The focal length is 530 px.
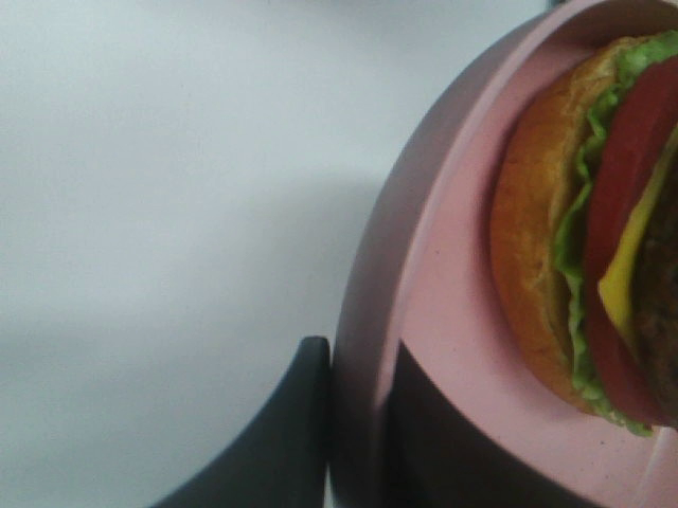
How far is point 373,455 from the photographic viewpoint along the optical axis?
0.09 m

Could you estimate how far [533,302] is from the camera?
129mm

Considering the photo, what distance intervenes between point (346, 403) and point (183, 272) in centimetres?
17.7

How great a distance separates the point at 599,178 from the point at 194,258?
18.9cm

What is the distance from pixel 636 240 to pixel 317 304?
20.5cm

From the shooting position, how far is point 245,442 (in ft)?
0.24

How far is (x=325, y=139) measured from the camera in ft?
0.95

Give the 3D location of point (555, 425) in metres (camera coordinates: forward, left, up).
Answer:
(0.163, -0.066, -0.058)

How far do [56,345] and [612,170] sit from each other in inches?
8.58

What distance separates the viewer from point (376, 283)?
9.3 centimetres

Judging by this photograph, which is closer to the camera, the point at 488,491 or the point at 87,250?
the point at 488,491

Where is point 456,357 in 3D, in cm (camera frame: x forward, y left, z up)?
(13.9, -3.1, -3.2)

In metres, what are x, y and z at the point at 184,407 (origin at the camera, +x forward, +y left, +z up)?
(0.261, 0.076, -0.085)

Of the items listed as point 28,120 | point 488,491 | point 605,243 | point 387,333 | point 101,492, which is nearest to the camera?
point 488,491

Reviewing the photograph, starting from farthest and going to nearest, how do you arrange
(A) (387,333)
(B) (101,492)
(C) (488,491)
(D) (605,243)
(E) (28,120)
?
(B) (101,492)
(E) (28,120)
(D) (605,243)
(A) (387,333)
(C) (488,491)

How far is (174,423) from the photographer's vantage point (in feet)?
0.85

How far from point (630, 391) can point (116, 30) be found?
22.9 cm

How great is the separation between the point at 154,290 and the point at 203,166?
0.06m

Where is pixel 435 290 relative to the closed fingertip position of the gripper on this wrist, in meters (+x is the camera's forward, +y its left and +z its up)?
(0.013, -0.024, 0.017)

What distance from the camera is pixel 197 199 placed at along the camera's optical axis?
0.25 meters

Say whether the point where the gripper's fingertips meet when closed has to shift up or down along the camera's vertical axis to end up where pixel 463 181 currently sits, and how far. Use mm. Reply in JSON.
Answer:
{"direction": "up", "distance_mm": 45}

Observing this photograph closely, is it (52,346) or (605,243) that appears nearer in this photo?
(605,243)

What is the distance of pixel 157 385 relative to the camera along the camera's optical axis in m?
0.25

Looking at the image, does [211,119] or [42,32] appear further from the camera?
[211,119]

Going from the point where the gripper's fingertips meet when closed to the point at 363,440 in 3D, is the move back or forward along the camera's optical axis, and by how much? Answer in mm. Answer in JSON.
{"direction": "back", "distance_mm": 30}

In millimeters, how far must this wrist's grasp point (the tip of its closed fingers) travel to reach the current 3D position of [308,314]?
178

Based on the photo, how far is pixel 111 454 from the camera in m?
0.24
